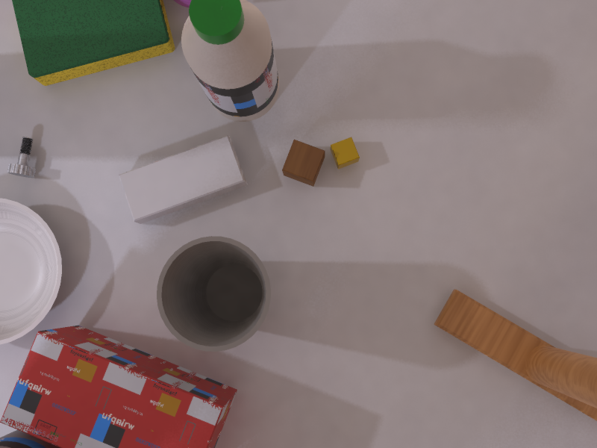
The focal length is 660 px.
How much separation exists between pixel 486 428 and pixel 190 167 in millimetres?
288

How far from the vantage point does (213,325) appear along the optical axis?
1.496 ft

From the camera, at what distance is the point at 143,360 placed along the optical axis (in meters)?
0.460

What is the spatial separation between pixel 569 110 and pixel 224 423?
34.9 centimetres

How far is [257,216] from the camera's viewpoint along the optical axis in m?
0.499

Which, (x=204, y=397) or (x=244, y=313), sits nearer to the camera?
(x=204, y=397)

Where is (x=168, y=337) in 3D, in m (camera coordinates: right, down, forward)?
(-0.097, 0.085, 0.492)

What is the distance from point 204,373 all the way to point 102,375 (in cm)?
9.1

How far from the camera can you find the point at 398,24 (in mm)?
510

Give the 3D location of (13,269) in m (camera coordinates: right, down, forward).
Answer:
(-0.215, 0.034, 0.496)

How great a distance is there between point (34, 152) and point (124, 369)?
0.646 feet

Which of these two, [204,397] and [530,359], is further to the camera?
[530,359]

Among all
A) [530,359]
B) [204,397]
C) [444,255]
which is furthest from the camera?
[444,255]

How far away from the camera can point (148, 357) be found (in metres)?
0.476

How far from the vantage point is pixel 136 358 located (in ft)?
1.505

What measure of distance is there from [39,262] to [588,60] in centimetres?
44.5

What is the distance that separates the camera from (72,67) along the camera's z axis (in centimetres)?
49.1

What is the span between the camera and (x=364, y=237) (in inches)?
19.48

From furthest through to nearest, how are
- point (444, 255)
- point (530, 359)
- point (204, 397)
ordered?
point (444, 255), point (530, 359), point (204, 397)

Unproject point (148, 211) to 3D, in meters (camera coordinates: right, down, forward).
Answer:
(-0.109, -0.009, 0.481)

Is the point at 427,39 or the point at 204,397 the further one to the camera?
the point at 427,39

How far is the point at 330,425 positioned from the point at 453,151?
0.225m

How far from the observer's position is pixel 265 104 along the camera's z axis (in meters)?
0.485
